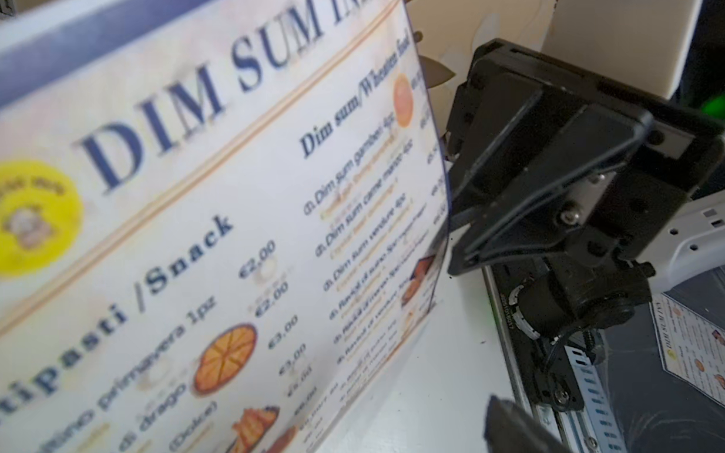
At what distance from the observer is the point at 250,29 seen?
2.55 inches

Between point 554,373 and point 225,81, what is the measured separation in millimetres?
545

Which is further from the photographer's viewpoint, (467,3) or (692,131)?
(467,3)

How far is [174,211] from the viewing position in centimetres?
6.1

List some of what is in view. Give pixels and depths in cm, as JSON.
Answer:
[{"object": "Dim Sum Inn menu", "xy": [158, 243], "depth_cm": 6.1}]

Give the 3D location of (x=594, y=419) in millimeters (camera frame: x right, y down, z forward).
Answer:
(257, 203, 519)

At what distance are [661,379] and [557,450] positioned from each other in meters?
0.646

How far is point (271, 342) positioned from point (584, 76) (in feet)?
0.545

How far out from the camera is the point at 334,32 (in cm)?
8.1

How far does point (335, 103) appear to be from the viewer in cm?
8.8

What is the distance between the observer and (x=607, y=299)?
0.457 meters

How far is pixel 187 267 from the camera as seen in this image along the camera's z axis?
0.221 feet

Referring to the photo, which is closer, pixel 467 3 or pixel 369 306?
pixel 369 306

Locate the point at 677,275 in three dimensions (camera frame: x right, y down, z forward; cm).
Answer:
(29.0, 4.1, 43.4)

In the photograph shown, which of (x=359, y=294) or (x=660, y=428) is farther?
(x=660, y=428)

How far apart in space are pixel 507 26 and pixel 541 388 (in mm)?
448

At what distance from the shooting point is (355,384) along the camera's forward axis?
0.154m

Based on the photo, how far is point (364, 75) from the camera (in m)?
0.093
